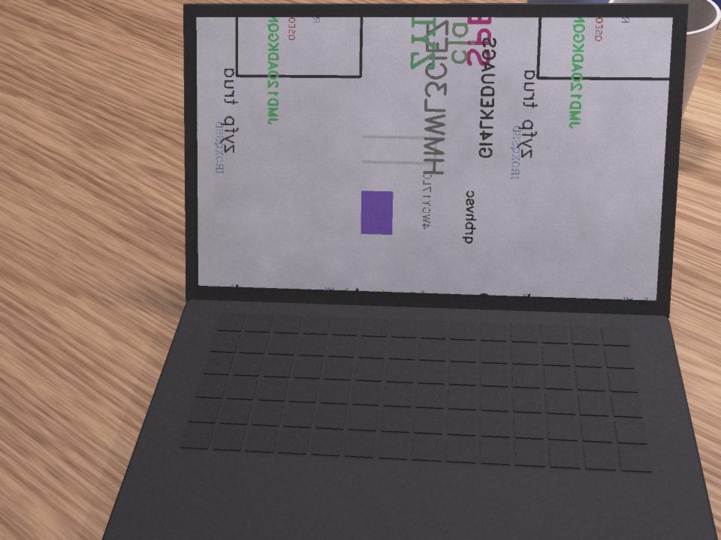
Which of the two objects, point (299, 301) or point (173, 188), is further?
point (173, 188)

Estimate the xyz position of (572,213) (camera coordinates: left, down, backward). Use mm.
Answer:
(-136, -36, -579)

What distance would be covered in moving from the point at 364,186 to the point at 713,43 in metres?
0.470

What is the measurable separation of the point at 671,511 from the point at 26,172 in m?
0.568

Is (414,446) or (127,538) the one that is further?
(414,446)

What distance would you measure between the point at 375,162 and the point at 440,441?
0.614 feet

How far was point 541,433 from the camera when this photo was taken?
1.685ft

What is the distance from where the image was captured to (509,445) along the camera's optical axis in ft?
1.667

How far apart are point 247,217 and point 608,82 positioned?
0.248 meters

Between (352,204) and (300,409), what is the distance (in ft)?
0.466

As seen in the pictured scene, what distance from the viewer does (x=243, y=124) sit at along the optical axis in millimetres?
595

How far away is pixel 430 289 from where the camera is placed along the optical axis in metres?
0.595

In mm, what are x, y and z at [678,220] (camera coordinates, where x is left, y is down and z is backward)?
(-236, -37, -672)

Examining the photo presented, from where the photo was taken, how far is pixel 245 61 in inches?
23.20

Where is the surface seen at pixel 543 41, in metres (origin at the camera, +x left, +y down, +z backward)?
(-0.115, -0.143, -0.567)

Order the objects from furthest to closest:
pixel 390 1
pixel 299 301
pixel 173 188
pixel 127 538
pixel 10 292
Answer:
pixel 390 1, pixel 173 188, pixel 10 292, pixel 299 301, pixel 127 538

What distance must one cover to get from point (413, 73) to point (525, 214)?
116 mm

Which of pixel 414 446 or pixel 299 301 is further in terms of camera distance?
pixel 299 301

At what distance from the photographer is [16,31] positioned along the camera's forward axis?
96.4cm

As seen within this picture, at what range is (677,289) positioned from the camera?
2.021 ft

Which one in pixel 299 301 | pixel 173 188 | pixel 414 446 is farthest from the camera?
pixel 173 188

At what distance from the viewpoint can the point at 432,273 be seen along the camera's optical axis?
0.593 meters

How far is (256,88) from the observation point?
0.591 meters
